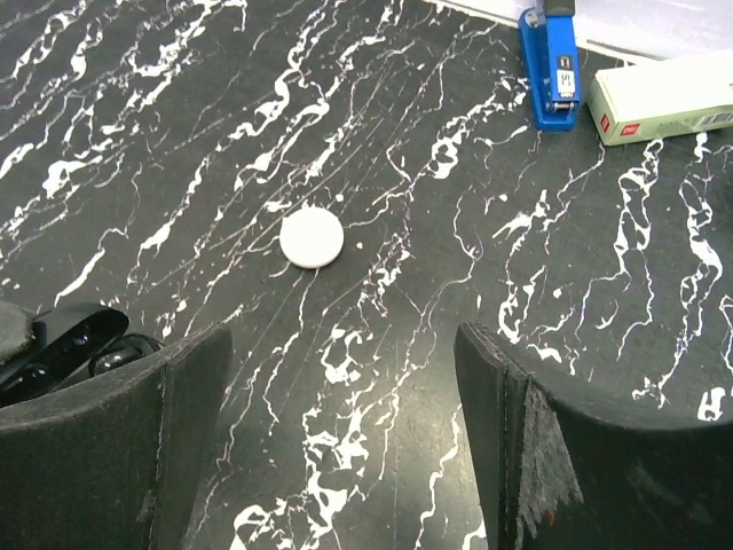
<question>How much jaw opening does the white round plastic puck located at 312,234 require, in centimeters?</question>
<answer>~5.0 cm</answer>
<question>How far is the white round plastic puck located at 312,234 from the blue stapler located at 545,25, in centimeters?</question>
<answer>~27.4 cm</answer>
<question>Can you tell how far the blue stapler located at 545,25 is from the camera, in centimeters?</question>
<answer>~38.8 cm</answer>
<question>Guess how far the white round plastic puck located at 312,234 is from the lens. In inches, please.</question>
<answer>~13.7 in</answer>
